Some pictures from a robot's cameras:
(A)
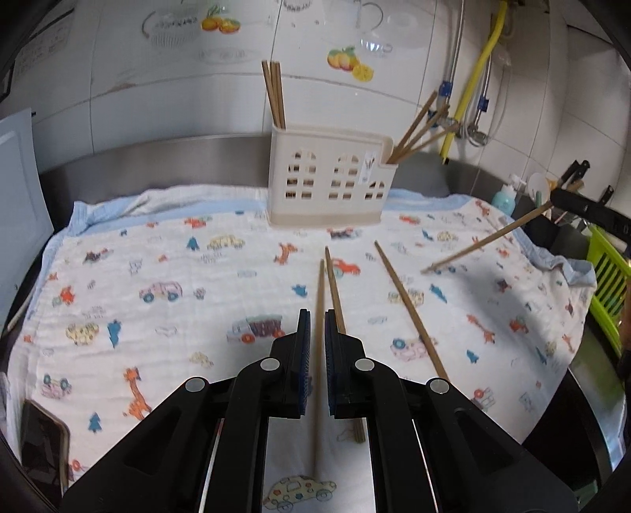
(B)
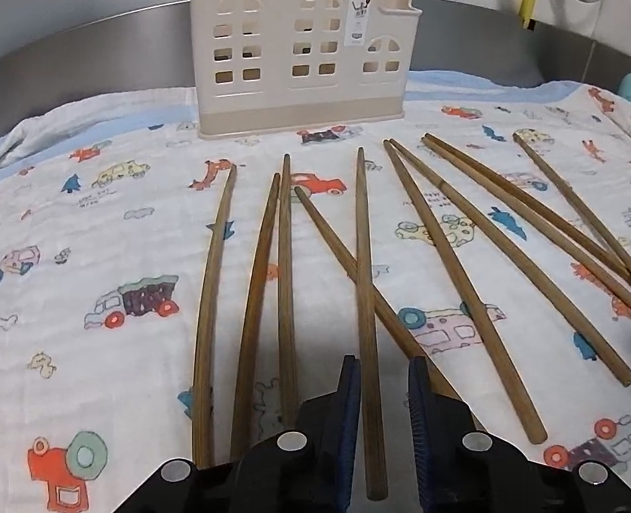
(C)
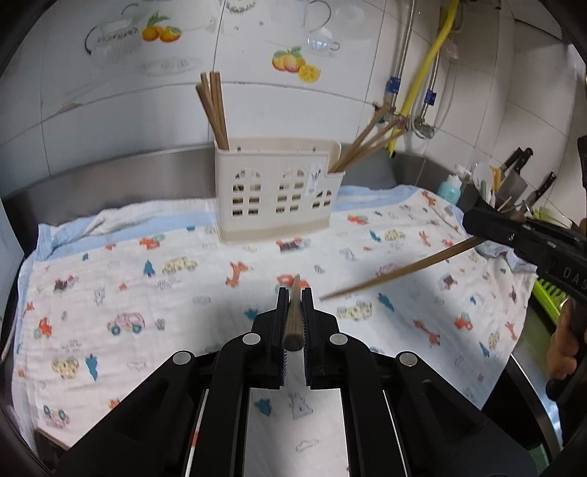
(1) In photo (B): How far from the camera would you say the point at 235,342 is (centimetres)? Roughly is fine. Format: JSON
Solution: {"result_cm": 16}
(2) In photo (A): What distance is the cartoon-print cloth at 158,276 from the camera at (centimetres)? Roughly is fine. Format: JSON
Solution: {"result_cm": 24}
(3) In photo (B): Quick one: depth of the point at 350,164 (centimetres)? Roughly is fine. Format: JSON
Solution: {"result_cm": 27}
